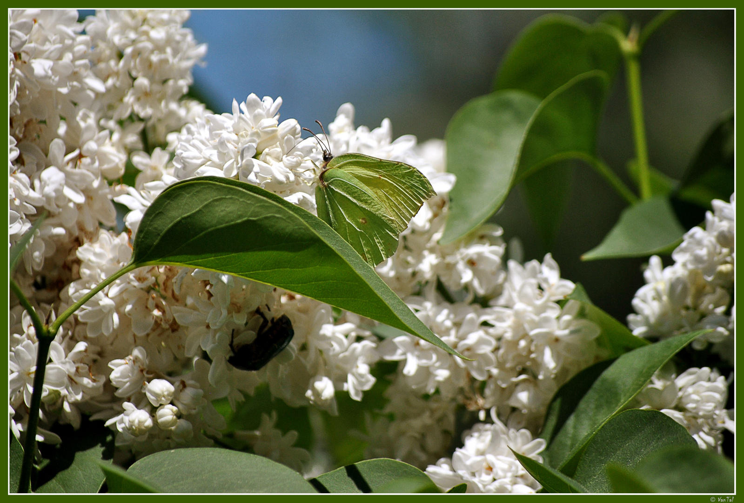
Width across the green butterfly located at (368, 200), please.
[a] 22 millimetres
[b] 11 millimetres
[a] 22 millimetres
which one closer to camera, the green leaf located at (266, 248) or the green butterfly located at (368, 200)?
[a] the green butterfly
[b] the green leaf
[b] the green leaf
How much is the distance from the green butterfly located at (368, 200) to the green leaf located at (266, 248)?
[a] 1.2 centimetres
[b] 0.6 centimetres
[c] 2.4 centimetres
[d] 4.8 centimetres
[d] 4.8 centimetres
